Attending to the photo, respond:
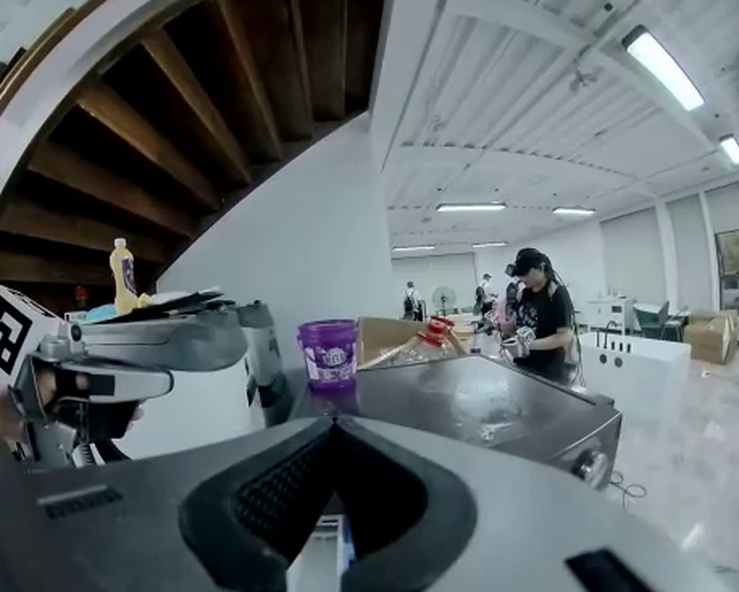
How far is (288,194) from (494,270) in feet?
14.916

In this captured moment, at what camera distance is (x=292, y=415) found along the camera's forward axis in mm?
469

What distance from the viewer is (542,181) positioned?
336.6cm

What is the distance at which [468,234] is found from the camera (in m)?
4.665

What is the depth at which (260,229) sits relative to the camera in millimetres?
1533

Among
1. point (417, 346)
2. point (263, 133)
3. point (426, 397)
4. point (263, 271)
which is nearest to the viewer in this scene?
point (426, 397)

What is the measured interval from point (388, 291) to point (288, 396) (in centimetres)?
100.4

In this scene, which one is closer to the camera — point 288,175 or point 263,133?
point 263,133

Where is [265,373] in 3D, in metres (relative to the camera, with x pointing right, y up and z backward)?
(-0.547, -0.416, -1.191)

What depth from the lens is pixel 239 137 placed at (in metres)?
1.187

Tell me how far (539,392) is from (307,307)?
4.641 ft

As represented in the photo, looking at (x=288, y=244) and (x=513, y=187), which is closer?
(x=288, y=244)

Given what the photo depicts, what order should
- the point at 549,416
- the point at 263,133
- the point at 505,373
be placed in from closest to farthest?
the point at 549,416 < the point at 505,373 < the point at 263,133

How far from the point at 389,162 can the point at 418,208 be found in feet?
6.175

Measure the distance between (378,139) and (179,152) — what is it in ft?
4.979

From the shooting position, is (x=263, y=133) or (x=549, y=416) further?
(x=263, y=133)

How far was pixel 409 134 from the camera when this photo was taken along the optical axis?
7.273 feet

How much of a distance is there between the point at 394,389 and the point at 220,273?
1.448 m

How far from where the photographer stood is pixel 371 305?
1772 millimetres

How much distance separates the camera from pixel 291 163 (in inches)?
61.50

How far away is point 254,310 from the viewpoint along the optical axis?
3.877 ft

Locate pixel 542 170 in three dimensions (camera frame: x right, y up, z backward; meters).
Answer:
(2.430, 1.715, -2.882)

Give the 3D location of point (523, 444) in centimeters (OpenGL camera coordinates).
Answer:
(23.4, -21.6, -30.6)
